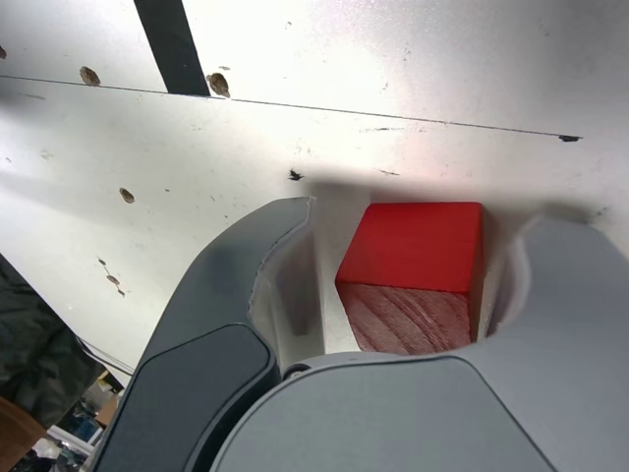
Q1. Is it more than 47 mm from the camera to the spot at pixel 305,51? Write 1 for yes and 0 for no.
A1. 1

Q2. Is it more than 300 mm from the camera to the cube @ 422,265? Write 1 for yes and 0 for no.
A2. 0

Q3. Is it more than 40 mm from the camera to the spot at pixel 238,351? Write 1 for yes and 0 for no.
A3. 1

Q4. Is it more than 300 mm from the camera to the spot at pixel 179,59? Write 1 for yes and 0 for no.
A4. 0

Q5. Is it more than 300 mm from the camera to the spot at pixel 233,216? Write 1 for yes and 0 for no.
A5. 0

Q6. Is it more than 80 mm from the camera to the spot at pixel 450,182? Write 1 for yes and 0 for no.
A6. 1

